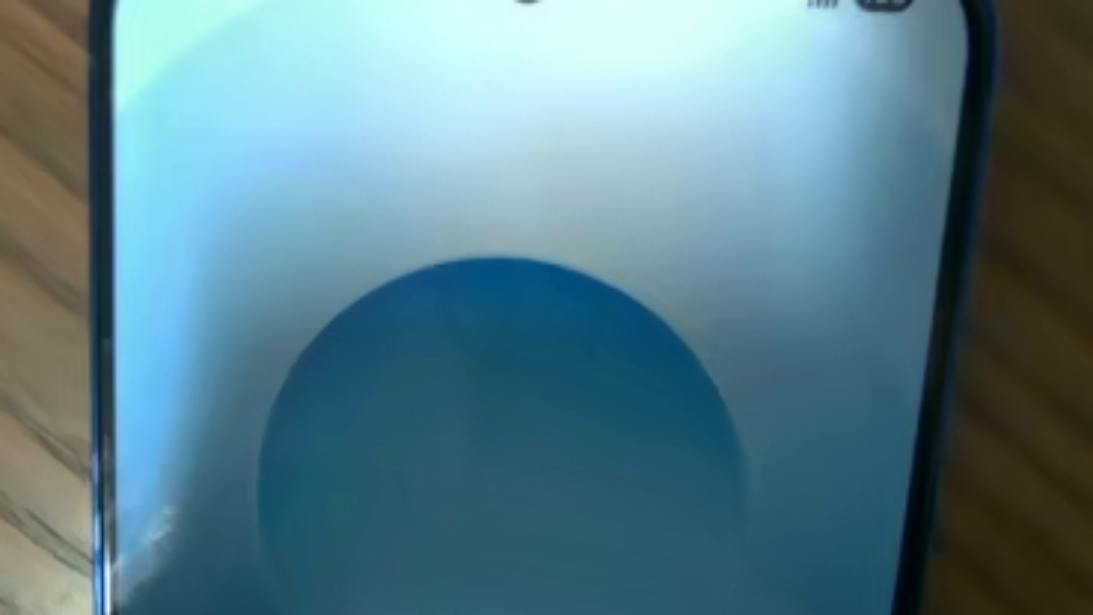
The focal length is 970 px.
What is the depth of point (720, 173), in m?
0.08
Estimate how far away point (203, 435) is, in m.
0.09
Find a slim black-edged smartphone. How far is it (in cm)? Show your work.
Pixel: (512, 423)
Edges: (96, 432), (937, 432)
Size in pixels = 937 - 96 = 841 px
Real size ≈ 7.5 cm
Distance from the camera = focal length · real size / size in pixels = 970 · 7.5 / 841 = 8.7 cm
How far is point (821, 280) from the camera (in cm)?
8.1
